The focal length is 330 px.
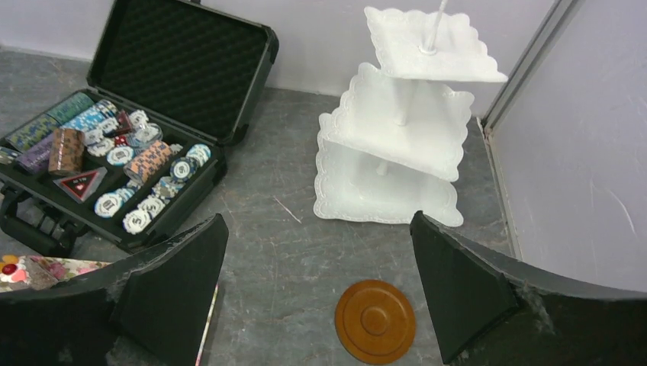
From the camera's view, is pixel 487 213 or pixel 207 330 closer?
pixel 207 330

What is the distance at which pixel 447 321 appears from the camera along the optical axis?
0.352ft

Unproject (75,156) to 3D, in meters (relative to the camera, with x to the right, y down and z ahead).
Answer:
(-0.377, -0.042, 0.499)

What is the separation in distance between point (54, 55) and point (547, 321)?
3.332ft

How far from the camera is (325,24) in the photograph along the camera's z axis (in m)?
0.64

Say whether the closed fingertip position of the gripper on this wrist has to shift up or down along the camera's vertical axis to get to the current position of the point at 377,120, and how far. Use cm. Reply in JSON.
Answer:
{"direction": "up", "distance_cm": 11.4}

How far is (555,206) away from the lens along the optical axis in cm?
51.3

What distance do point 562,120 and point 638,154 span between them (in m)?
0.15

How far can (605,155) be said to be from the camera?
0.43 meters

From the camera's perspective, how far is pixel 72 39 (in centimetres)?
74.0

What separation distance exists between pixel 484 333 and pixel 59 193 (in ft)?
1.94

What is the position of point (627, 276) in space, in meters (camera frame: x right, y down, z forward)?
(0.352, 0.106, 0.377)

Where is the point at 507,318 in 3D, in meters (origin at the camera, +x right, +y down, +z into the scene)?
(0.042, 0.030, 0.073)

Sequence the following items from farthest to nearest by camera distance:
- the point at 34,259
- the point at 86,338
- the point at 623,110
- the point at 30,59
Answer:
the point at 30,59 > the point at 34,259 > the point at 623,110 > the point at 86,338

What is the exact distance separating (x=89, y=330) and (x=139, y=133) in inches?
22.65

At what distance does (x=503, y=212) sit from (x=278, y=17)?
0.56 metres

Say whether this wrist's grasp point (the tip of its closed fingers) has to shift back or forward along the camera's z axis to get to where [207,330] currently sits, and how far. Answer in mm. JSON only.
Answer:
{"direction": "forward", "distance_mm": 273}

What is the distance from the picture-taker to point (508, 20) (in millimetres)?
589

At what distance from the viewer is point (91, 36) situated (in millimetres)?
727

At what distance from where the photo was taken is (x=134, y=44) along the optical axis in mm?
621

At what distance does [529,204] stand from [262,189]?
1.540 ft

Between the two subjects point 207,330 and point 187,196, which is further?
point 187,196

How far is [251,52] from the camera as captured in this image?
21.78 inches

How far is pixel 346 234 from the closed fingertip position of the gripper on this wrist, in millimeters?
391

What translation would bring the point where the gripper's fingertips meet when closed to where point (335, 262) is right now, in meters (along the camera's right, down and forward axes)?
(0.022, 0.102, 0.352)

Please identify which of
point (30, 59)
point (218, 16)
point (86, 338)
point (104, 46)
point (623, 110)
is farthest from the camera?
point (30, 59)

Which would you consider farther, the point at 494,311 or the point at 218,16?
the point at 218,16
